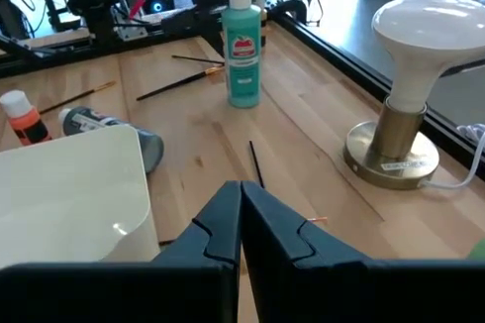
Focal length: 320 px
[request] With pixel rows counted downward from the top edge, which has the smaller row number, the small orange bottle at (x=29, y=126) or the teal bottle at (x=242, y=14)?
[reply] the teal bottle
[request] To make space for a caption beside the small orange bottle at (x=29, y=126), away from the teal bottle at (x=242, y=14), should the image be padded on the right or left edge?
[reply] left
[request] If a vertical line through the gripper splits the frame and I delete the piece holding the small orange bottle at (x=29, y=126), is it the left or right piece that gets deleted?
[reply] left
